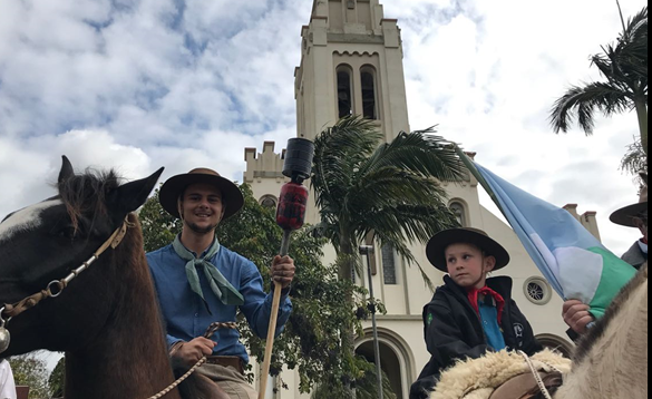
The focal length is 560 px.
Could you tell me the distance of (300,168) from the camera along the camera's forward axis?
11.4 ft

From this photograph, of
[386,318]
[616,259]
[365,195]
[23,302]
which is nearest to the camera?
[23,302]

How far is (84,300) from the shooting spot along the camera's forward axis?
2056 mm

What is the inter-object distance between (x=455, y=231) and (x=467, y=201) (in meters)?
20.7

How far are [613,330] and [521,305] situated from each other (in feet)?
71.1

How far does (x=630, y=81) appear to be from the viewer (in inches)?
465

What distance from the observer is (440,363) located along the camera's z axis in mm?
3258

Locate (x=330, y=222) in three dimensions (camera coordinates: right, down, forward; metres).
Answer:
(0.08, 0.45, 11.24)

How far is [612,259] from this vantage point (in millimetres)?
2870

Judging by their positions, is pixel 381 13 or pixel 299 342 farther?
pixel 381 13

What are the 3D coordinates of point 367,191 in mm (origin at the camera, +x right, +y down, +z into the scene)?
(761, -159, 10571)

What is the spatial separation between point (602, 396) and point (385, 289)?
19893 mm

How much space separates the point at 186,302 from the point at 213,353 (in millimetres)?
315

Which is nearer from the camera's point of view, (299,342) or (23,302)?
(23,302)

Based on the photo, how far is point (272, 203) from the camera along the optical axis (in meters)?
22.8

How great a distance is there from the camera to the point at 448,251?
143 inches

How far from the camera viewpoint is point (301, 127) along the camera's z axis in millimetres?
25915

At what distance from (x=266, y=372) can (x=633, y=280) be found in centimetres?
183

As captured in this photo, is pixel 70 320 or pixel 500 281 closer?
pixel 70 320

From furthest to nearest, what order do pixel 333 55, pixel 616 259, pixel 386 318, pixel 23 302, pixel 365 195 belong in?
pixel 333 55
pixel 386 318
pixel 365 195
pixel 616 259
pixel 23 302

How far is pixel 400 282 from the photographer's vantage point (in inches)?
855

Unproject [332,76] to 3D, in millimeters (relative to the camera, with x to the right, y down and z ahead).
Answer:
(280, -5313, 24175)

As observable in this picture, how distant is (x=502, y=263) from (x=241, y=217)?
812cm
